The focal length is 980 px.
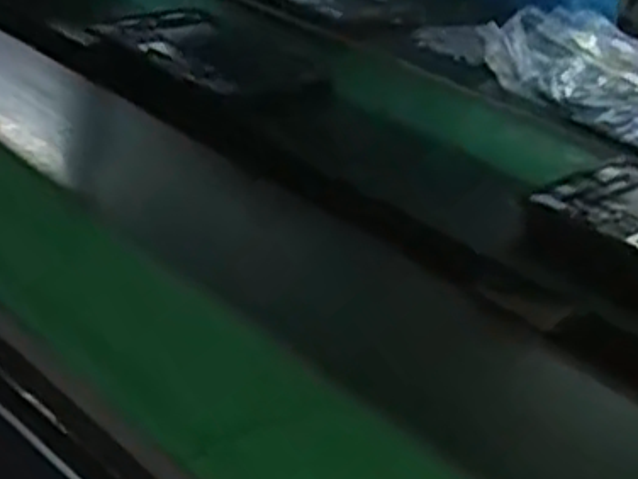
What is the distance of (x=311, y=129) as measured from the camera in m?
1.172

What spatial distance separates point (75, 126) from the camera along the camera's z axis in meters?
1.184

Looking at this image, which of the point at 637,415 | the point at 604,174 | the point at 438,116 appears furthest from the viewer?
the point at 438,116

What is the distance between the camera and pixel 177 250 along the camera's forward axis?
1.245 m

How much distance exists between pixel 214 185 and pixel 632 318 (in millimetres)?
607

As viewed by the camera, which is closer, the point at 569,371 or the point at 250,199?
the point at 569,371

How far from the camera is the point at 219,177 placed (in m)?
1.213

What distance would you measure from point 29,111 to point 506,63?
570mm

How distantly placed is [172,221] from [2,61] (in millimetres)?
288

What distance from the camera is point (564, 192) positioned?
2.817 feet

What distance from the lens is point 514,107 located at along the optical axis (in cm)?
116.0

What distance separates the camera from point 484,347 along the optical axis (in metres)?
0.766

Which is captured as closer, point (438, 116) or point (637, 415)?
point (637, 415)

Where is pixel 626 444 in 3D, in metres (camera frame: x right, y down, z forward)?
(0.211, 0.143, 0.713)

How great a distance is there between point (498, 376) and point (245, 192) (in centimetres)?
54.8

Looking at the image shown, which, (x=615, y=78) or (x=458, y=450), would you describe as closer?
(x=458, y=450)

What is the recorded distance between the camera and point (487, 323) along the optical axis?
76.7 cm

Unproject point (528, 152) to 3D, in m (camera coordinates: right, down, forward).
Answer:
(0.227, -0.095, 1.142)

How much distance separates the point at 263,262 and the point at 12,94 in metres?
0.384

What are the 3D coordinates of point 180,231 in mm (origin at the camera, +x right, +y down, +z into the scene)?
(-175, -10, 1232)

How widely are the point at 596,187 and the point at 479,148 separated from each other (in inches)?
12.35

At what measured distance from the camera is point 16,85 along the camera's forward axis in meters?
1.196

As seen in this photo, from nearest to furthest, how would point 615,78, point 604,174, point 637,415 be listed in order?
1. point 637,415
2. point 604,174
3. point 615,78
